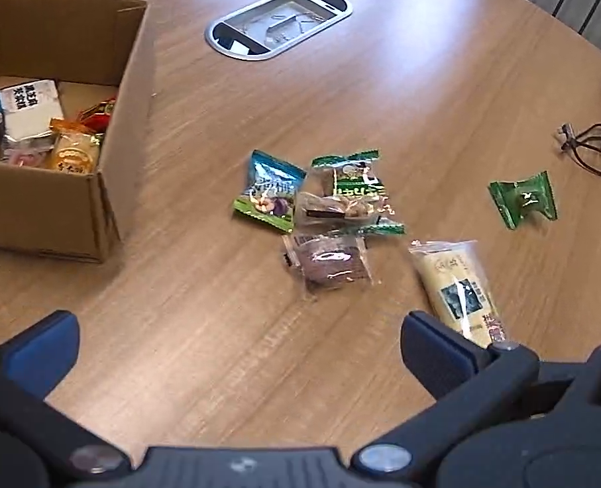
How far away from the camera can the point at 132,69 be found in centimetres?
30.8

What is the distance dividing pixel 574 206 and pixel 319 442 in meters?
0.400

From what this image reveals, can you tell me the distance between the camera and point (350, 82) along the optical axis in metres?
0.518

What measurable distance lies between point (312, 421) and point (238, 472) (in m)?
0.259

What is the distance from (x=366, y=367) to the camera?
1.103ft

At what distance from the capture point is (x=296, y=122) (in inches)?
18.11

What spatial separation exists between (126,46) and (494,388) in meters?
0.405

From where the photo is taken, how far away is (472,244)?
15.66 inches

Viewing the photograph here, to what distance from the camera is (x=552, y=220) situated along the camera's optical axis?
1.472 ft

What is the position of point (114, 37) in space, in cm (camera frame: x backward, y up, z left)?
(-37.6, 17.7, 15.7)

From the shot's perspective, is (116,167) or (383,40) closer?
(116,167)

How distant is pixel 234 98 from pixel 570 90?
0.549 m

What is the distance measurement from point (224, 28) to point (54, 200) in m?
0.355

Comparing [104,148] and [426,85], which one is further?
[426,85]

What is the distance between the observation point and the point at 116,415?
0.894 ft

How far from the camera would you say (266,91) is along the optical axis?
476 millimetres

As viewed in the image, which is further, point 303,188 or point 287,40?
point 287,40

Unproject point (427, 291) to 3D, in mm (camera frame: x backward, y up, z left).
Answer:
(-375, -37, -99)

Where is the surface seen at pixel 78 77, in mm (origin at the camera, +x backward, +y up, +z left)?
(-405, 152, 203)

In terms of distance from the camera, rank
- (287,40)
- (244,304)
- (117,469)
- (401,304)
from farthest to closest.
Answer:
(287,40)
(401,304)
(244,304)
(117,469)

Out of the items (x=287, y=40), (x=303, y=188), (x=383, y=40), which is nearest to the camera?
(x=303, y=188)

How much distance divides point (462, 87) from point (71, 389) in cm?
54.1

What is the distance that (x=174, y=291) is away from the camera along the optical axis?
1.083ft
